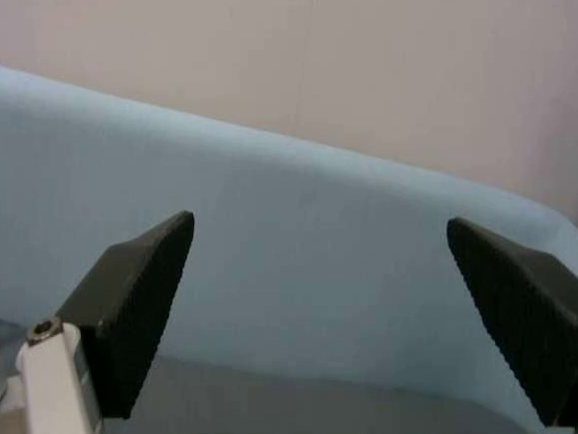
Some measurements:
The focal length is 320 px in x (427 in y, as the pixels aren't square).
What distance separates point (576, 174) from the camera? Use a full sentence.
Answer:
The range from the camera to point (576, 174) is 480 millimeters.
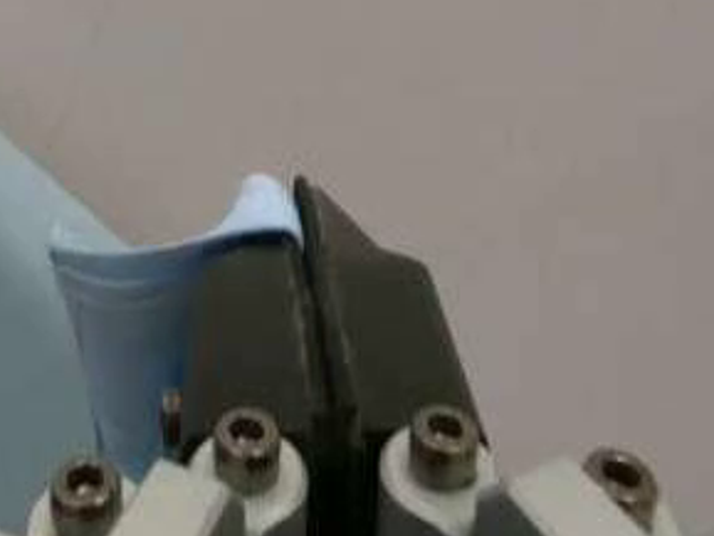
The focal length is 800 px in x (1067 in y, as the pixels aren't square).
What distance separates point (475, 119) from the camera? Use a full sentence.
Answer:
The range from the camera to point (475, 119) is 659 millimeters.
